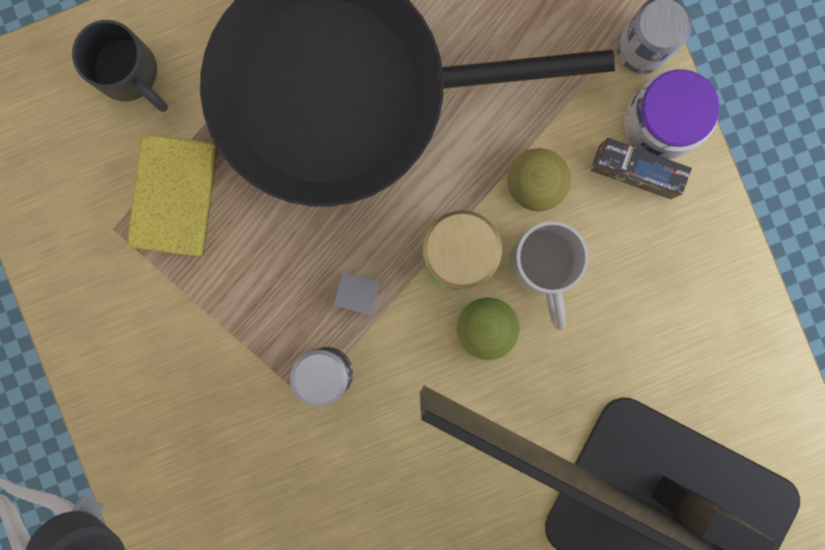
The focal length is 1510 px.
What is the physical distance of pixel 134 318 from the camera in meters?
1.527

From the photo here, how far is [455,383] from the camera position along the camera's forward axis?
1525mm

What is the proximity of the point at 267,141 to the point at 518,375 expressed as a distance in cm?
34.6

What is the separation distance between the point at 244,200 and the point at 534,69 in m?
0.319

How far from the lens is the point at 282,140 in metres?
1.524

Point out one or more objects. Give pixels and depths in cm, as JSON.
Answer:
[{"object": "mug", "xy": [114, 60], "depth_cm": 152.9}, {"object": "can", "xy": [321, 376], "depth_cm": 138.9}]

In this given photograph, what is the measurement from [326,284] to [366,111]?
0.179 meters

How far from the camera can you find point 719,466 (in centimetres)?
151.3

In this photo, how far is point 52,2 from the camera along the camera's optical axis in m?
2.242

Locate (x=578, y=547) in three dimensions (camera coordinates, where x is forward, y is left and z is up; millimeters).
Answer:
(1511, -166, -272)

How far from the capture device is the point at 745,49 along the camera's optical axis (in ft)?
7.346

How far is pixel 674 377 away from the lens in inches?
60.04

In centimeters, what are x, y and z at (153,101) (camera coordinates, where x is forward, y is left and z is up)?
(145.7, 24.9, 16.7)

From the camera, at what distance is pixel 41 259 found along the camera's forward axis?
5.016 feet

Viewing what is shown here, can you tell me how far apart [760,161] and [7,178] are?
1165 mm
